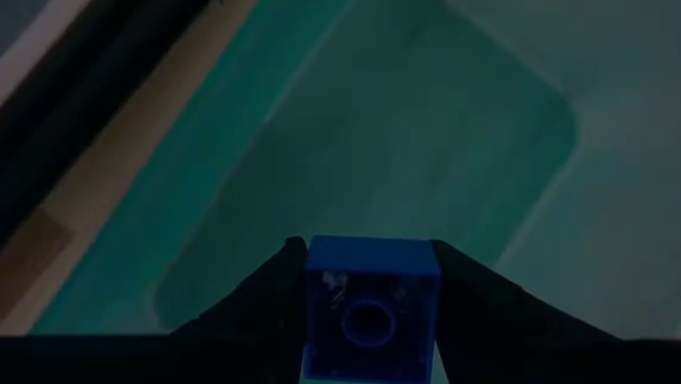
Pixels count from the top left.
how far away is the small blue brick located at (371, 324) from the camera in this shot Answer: 0.087 m.
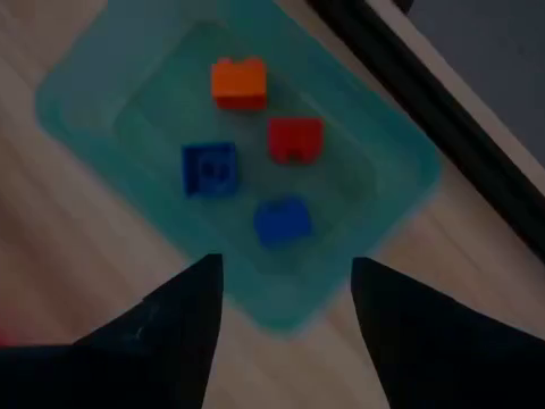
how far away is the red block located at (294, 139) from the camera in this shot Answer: 0.218 m.
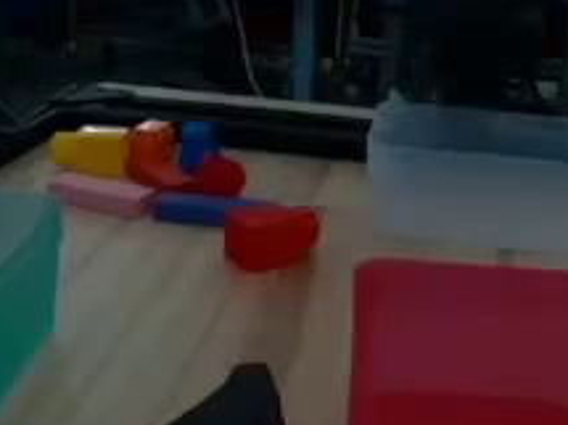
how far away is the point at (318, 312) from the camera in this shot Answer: 0.489 m.
